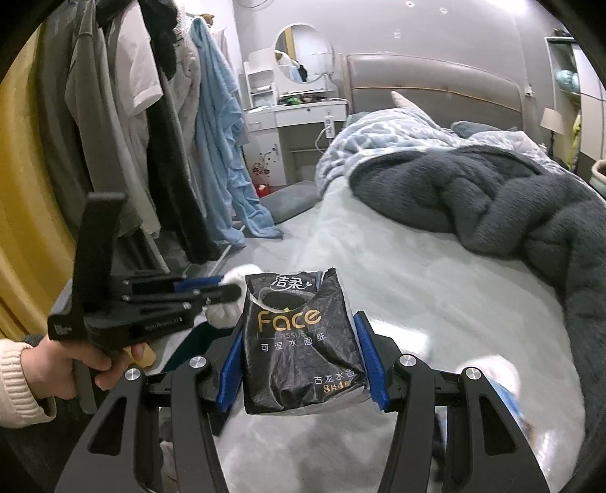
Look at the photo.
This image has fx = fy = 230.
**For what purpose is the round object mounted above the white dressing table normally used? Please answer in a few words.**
Viewing one's reflection

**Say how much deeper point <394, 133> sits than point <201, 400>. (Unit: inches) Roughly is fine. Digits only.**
27

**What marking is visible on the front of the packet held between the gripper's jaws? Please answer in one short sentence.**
The packet bears the word "Face" in gold-coloured lettering, along with Chinese characters.

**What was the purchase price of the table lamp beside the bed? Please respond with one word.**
Unknown

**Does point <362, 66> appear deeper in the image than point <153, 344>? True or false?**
true

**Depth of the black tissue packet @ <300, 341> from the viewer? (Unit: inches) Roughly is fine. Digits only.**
4

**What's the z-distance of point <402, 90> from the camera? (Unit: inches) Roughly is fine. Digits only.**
46

